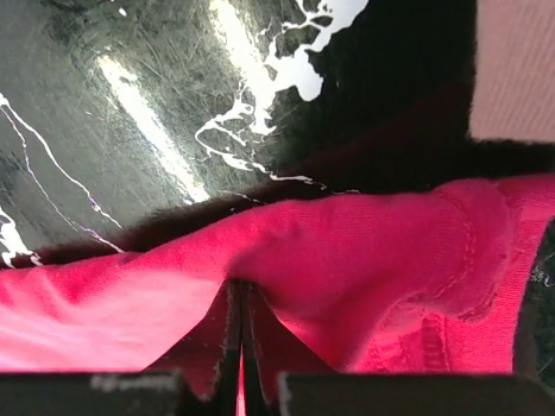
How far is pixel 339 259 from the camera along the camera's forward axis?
0.118 m

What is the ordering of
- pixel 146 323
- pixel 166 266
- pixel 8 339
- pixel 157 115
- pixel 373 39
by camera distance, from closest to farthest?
pixel 373 39, pixel 157 115, pixel 166 266, pixel 146 323, pixel 8 339

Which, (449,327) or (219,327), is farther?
(449,327)

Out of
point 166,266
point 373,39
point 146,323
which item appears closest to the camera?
point 373,39

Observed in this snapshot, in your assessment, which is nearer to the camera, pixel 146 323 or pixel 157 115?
pixel 157 115

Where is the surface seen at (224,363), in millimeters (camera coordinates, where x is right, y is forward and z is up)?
(-10, 83, -28)

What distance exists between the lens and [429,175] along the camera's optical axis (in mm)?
108

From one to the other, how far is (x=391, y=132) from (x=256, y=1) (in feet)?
0.127

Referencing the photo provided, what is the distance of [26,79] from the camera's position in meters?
0.113

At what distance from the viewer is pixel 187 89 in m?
0.106

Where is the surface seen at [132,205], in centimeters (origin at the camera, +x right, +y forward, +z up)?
(-4.4, 13.7, 0.1)

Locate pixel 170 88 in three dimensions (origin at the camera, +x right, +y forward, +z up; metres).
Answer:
(-0.025, 0.106, 0.027)

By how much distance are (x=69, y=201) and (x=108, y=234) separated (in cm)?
1.6

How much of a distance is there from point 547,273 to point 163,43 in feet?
0.355

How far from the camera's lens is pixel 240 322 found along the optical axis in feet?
0.358

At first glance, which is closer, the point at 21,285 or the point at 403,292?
the point at 403,292

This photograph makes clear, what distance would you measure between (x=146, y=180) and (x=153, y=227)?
20 millimetres

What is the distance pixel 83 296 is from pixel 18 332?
7.3 centimetres

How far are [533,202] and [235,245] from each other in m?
0.070

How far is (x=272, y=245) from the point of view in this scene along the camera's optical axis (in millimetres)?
123

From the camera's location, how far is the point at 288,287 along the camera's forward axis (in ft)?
0.422

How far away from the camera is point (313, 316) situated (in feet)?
0.433

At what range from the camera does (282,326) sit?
0.105 meters
